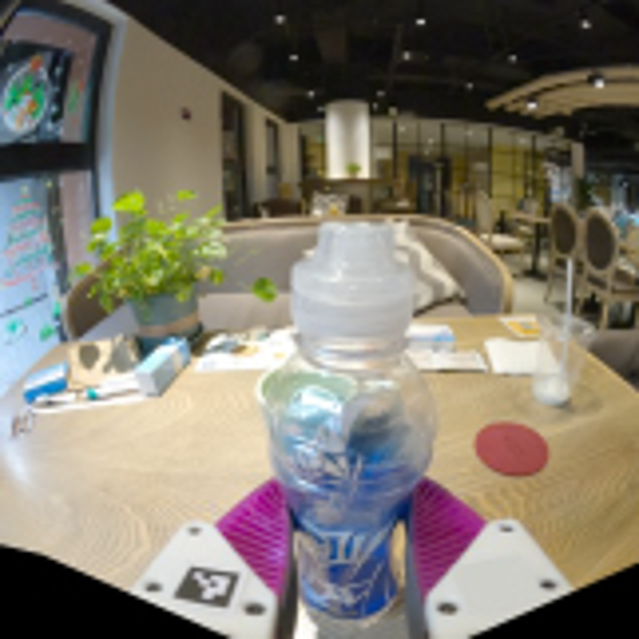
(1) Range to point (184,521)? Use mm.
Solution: 259 millimeters
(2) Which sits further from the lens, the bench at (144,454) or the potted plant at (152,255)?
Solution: The potted plant
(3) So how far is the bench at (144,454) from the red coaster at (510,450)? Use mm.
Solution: 414 millimeters
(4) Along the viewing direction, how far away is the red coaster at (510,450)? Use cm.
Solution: 31.6 centimeters
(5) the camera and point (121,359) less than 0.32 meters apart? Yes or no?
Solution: No
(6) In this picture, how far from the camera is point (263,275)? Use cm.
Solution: 156.1 centimeters
